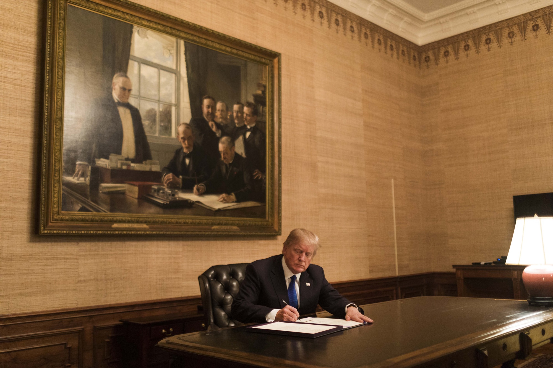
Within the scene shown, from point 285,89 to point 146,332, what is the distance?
9.83ft

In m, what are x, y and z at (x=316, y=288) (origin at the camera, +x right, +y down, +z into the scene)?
(0.26, 0.69, 3.19)

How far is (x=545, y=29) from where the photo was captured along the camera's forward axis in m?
6.28

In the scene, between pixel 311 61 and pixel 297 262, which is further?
pixel 311 61

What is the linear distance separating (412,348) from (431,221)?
5.46 m

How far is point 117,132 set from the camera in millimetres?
3852

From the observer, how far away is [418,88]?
7.41 meters

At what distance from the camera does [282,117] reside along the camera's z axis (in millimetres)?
5277

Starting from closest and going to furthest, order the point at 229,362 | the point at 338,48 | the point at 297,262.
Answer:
1. the point at 229,362
2. the point at 297,262
3. the point at 338,48

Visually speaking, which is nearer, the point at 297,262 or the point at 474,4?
the point at 297,262

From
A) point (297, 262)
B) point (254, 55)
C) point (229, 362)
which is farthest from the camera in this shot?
point (254, 55)

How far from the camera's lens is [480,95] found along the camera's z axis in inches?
267

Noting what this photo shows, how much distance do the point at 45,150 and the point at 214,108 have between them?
1637 millimetres

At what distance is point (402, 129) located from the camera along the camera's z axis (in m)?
6.98

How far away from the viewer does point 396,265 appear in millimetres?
6477

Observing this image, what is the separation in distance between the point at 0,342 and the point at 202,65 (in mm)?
2772

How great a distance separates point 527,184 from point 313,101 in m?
3.04

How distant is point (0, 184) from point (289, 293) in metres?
2.08

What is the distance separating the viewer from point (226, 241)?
4586 millimetres

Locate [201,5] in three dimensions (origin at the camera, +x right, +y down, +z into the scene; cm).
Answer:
(-71, -171, 463)

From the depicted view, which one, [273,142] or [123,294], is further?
[273,142]

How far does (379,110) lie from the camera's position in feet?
21.7

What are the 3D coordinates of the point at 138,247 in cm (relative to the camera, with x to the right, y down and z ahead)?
(-113, 52, 395)
